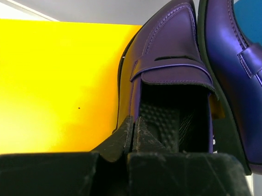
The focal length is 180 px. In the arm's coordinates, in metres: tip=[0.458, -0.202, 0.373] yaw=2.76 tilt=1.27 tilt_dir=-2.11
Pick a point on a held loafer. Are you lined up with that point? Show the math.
Held loafer: pixel (171, 56)
Where the gripper would land if lowered vertically: (108, 133)
Gap right in the image ≈ 0.042 m
Gap up in the image ≈ 0.073 m
Image right, in the arm's axes = (cos(yaw), sin(yaw)) = (cos(2.76), sin(2.76)) = (-0.928, 0.372)
Image up, in the arm's axes = (-sin(yaw), cos(yaw)) = (-0.372, -0.928)
Move = gap right × image right + gap up × image up = 0.042 × (-0.928, 0.372) + 0.073 × (-0.372, -0.928) = (-0.066, -0.052) m
Target = tip + move = (0.458, -0.202) + (-0.066, -0.052) = (0.392, -0.254) m
Length of the move = √((-0.066)² + (-0.052)²) = 0.084 m
Lined up (within 0.02 m)? 0.084 ≥ 0.02, so no
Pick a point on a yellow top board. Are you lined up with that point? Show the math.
Yellow top board: pixel (54, 84)
Where the gripper would land if lowered vertically: (108, 133)
Gap right in the image ≈ -0.067 m
Gap up in the image ≈ 0.051 m
Image right, in the arm's axes = (cos(yaw), sin(yaw)) = (cos(2.76), sin(2.76)) = (-0.928, 0.372)
Image up, in the arm's axes = (-sin(yaw), cos(yaw)) = (-0.372, -0.928)
Move = gap right × image right + gap up × image up = -0.067 × (-0.928, 0.372) + 0.051 × (-0.372, -0.928) = (0.043, -0.072) m
Target = tip + move = (0.458, -0.202) + (0.043, -0.072) = (0.501, -0.274) m
Length of the move = √(0.043² + (-0.072)²) = 0.084 m
Lined up (within 0.02 m)? 0.084 ≥ 0.02, so no
